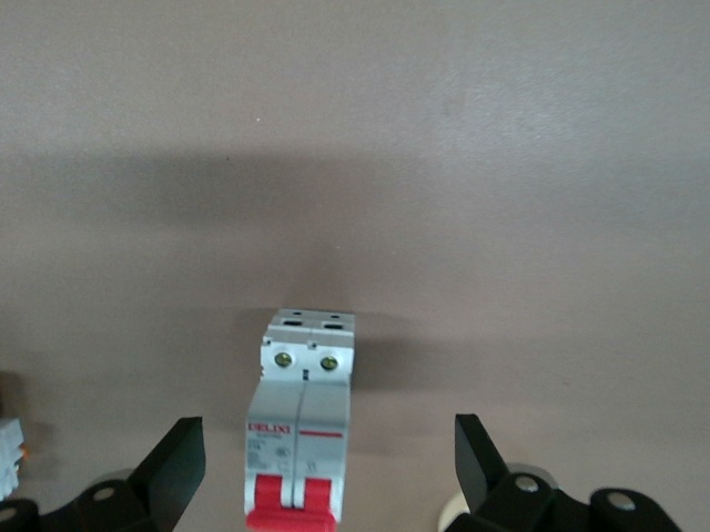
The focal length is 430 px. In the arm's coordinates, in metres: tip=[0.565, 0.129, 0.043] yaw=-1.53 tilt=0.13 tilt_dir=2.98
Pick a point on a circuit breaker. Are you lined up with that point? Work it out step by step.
Circuit breaker: at (297, 432)
Spot straight below the gripper: (329, 423)
Gap right in the picture ≈ -0.010 m
Gap up in the picture ≈ 0.006 m (as if seen from straight overhead; perspective puts the point's pixel below the landing spot)
Picture right, in the arm's axes = (cos(yaw), sin(yaw)) = (cos(-1.53), sin(-1.53)) = (0.041, -0.999)
Picture up, in the arm's axes = (-sin(yaw), cos(yaw)) = (0.999, 0.041)
Move = gap right · picture right + gap up · picture up = -0.010 · (0.041, -0.999) + 0.006 · (0.999, 0.041) = (0.006, 0.010) m
Target = tip + move = (0.565, 0.129) + (0.006, 0.010) = (0.571, 0.139) m
Distance to move = √(0.006² + 0.010²) = 0.012 m
Lined up (within 0.02 m)? 0.012 < 0.02, so yes
